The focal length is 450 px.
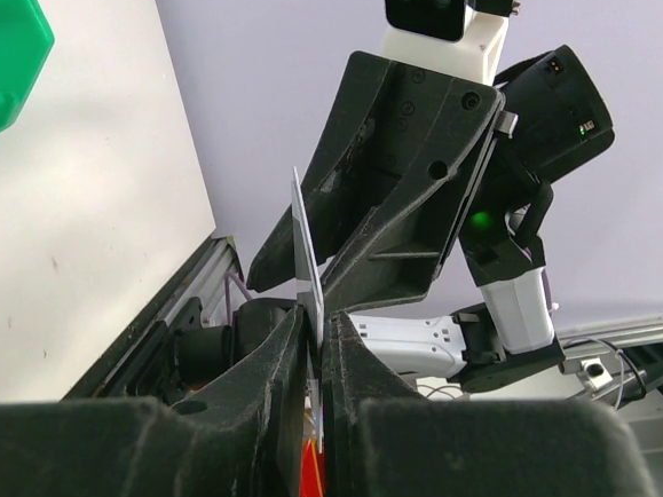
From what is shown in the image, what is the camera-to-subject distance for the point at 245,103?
698mm

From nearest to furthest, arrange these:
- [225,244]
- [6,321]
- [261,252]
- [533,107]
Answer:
1. [261,252]
2. [533,107]
3. [6,321]
4. [225,244]

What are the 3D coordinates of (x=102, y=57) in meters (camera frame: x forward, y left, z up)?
(0.452, 0.228, 0.190)

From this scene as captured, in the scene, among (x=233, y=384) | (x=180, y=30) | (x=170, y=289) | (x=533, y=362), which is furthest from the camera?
(x=180, y=30)

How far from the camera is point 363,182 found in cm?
22.1

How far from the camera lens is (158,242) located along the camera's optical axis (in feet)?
1.68

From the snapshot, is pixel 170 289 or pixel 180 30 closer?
pixel 170 289

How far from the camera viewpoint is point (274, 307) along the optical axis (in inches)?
18.91

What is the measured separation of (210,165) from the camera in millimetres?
728

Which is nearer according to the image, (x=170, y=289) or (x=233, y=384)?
(x=233, y=384)

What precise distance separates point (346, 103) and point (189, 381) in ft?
1.25

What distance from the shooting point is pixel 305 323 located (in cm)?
13.7

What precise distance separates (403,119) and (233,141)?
1.808 ft

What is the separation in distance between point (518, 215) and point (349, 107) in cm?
17.5

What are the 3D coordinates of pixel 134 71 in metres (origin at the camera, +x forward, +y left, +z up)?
(0.521, 0.226, 0.203)

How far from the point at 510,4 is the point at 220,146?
0.58 m

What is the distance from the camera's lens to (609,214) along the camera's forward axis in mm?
731

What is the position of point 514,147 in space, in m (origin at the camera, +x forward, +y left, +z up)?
(0.266, -0.109, 0.060)

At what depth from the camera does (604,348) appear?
2.492 feet

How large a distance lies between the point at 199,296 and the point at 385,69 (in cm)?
47.1

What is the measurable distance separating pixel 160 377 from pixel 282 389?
0.41m

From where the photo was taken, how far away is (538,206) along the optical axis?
11.71 inches
